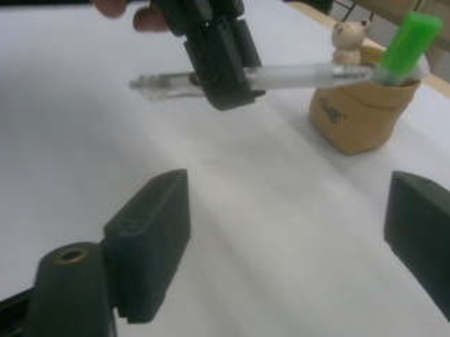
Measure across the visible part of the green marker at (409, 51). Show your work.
True span ≈ 2.5 cm
Edges: (391, 40), (420, 57)
Span in the image = sqrt((420 - 391)^2 + (57 - 40)^2) = 34 px
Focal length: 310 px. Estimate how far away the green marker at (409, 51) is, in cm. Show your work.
Depth = focal length * true span / span in the image = 310 * 2.5 / 34 = 22.8 cm
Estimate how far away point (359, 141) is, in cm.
27.8
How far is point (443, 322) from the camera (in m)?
0.194
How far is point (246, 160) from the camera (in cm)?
26.6
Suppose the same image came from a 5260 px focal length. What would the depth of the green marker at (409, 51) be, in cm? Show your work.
Depth = focal length * true span / span in the image = 5260 * 2.5 / 34 = 386.8 cm
